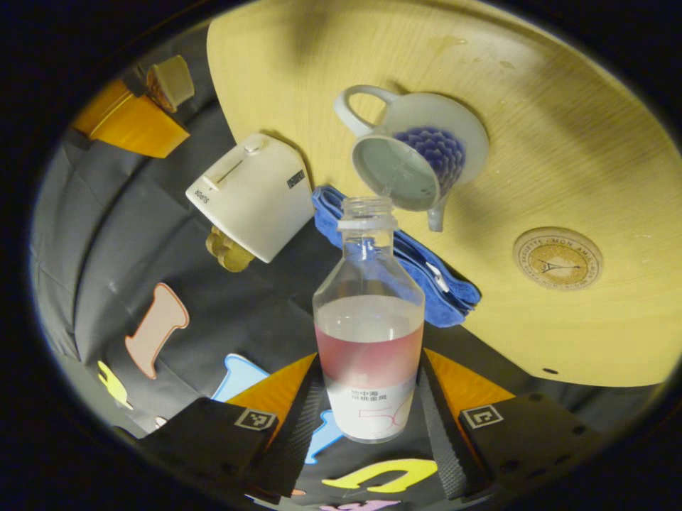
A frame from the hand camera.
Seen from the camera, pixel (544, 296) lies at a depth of 219 mm.
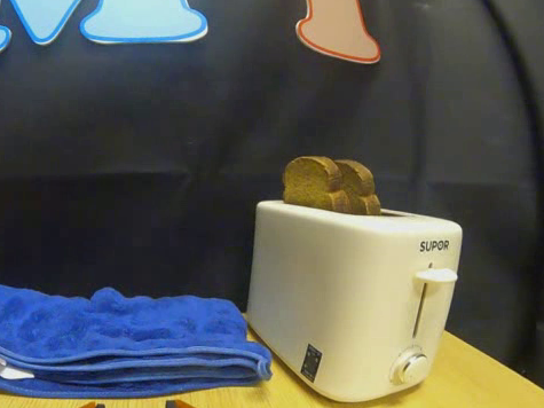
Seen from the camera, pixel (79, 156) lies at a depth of 369 mm.
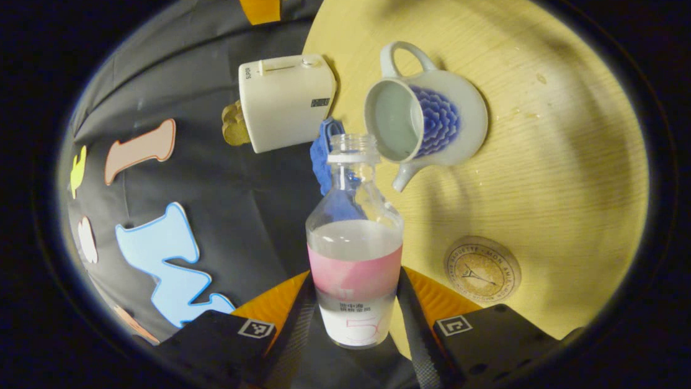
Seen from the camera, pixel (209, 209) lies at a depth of 375 mm.
